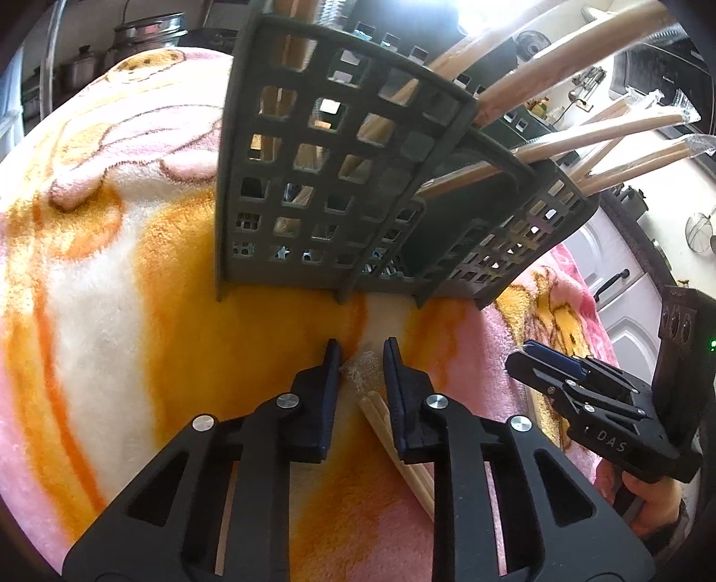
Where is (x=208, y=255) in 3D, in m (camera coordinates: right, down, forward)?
(-0.071, -0.014, 0.117)

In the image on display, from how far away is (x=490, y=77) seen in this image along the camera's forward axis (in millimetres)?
110

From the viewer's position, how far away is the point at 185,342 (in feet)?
0.300

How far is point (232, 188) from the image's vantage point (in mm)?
73

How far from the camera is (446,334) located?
15.2 centimetres

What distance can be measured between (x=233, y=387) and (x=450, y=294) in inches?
5.29

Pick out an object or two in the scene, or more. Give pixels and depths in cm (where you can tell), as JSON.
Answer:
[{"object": "rack", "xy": [340, 179], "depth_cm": 8.1}, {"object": "wrapped chopsticks", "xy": [400, 464]}]

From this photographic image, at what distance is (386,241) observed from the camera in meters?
0.113

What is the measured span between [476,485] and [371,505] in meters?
0.061

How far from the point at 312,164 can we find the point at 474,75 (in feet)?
0.379

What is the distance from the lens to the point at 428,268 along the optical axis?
0.135 metres

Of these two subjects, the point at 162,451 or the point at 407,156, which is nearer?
the point at 162,451

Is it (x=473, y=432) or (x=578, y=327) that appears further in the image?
(x=578, y=327)

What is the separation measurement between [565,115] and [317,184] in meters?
2.002

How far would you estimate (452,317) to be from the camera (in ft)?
0.532

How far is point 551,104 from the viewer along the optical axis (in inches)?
47.88

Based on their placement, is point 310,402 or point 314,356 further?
point 314,356

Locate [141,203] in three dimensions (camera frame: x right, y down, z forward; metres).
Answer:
(-0.119, -0.045, 0.113)
